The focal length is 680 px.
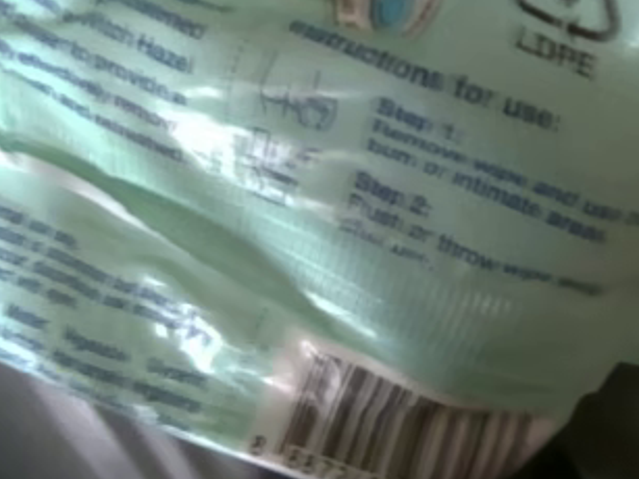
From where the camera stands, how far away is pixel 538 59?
64 millimetres

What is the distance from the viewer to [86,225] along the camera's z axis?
81 millimetres

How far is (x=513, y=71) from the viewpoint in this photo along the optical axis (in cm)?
6.5

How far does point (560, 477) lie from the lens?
69 mm

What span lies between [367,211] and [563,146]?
0.021 meters

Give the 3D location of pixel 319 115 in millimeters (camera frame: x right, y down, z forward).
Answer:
(0, -13, 70)

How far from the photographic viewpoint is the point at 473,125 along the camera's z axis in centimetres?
6.6

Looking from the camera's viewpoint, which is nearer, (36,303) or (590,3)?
(590,3)

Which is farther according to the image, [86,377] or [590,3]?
[86,377]

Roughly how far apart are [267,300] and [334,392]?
12 millimetres

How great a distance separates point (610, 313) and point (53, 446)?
10.4cm

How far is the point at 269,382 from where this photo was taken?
0.077 meters

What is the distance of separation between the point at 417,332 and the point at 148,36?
4.2 cm

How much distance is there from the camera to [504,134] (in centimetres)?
6.6

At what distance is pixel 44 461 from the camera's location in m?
0.132

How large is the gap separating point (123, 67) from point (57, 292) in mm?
27

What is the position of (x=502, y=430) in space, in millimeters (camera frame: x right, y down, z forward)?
(21, 21, 74)

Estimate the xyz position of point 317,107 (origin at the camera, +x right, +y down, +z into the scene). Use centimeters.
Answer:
(0.0, -1.3, 6.9)

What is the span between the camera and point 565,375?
0.074m

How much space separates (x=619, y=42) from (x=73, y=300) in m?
0.065
